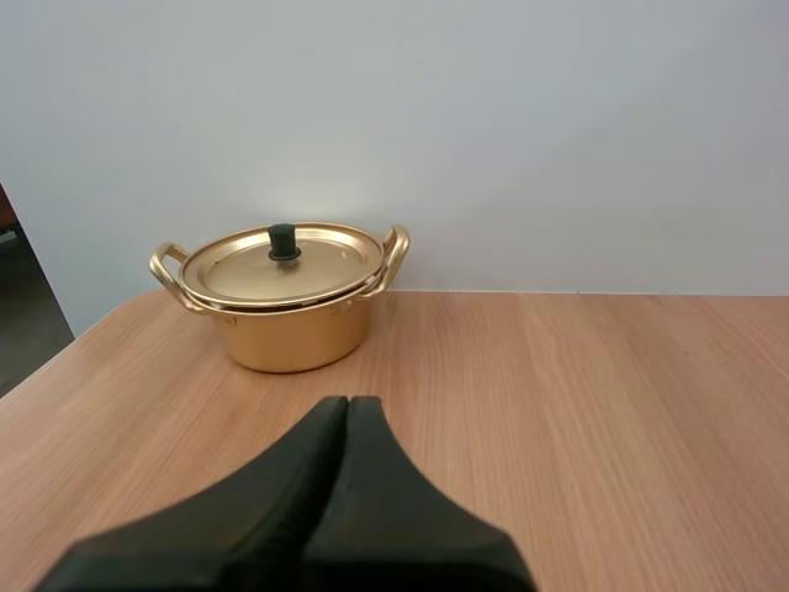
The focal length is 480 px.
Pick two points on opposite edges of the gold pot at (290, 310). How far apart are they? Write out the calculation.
Physical span: about 11.8 cm
Edges: (278, 224), (288, 371)
Apparent span = sqrt((288 - 278)^2 + (371 - 224)^2) = 147 px
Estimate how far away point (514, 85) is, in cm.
40.5
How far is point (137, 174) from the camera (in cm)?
47.2
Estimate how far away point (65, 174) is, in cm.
47.8
